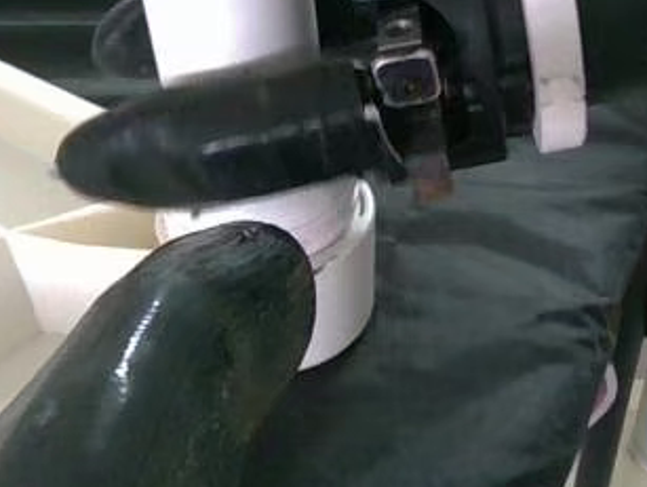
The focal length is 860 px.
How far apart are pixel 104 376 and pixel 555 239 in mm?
251

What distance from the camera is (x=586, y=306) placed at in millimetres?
269

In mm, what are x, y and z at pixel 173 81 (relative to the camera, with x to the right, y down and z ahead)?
(-32, -35, 184)

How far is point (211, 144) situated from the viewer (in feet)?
0.552

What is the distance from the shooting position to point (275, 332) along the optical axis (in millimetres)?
89

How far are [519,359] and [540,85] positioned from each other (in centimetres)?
11.4

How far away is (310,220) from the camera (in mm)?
201

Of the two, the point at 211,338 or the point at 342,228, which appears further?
the point at 342,228

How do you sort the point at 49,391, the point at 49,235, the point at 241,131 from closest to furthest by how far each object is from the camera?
the point at 49,391 < the point at 241,131 < the point at 49,235

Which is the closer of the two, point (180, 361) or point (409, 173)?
point (180, 361)

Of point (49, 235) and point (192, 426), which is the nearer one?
point (192, 426)

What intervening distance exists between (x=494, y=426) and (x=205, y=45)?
5.20 inches

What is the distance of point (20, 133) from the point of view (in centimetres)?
30.6

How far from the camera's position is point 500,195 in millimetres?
322

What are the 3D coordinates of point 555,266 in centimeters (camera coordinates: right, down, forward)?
(8.1, 0.8, 28.7)

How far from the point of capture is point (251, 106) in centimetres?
16.7

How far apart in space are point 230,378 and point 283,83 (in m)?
0.100

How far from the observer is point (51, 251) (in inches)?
9.01

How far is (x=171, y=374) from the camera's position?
2.74 inches

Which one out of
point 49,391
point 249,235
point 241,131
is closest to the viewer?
point 49,391

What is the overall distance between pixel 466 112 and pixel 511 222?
0.144 meters

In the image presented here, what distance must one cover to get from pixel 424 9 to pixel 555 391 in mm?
129

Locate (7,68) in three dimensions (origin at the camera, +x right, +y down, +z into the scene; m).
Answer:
(-0.114, -0.064, 0.319)
